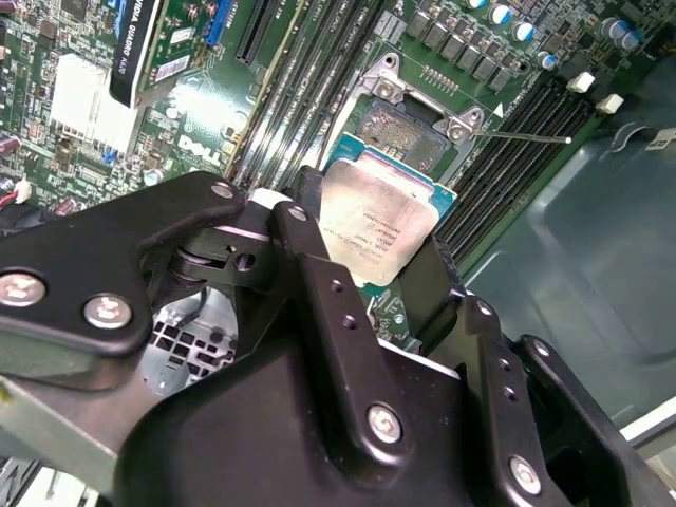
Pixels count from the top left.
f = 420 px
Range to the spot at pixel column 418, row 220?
Maybe 14.9 cm.

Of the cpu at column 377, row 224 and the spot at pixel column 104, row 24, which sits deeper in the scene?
The spot at pixel column 104, row 24 is deeper.

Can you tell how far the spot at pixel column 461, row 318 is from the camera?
Its depth is about 12.1 cm.

